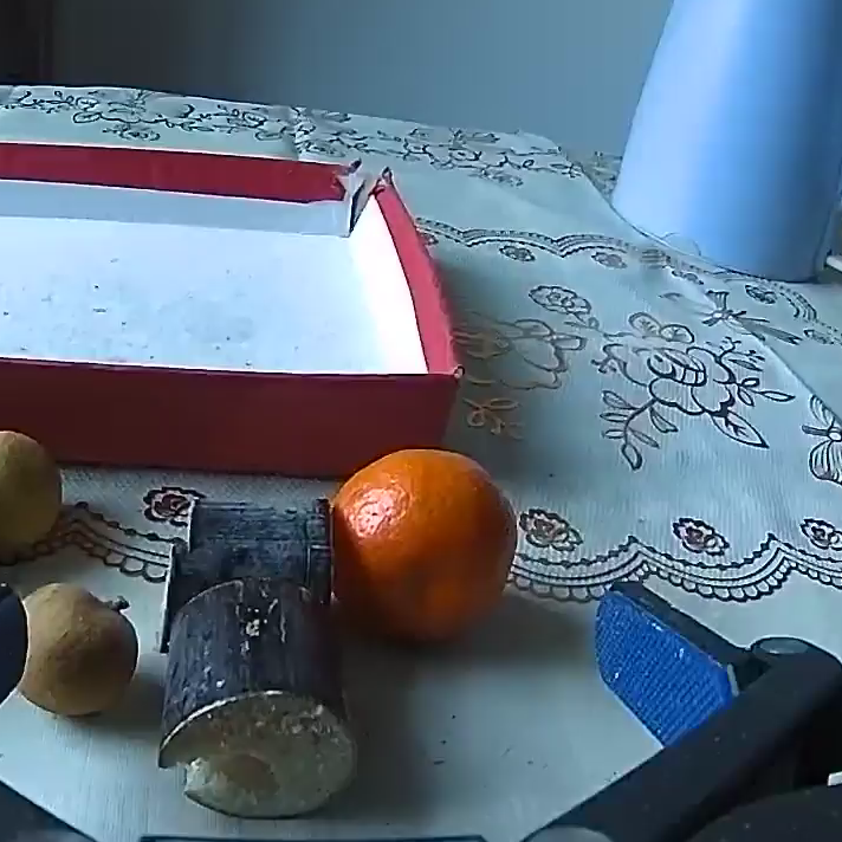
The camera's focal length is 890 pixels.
With columns numbered from the right edge, is the column shift that would bring the yellow-green fruit at (1, 481) to the centre positive or negative?
negative
If the arm must grab whichever item is horizontally nearer the right edge of the image, which does it take, the orange at (422, 524) or the yellow-green fruit at (1, 481)?
the orange
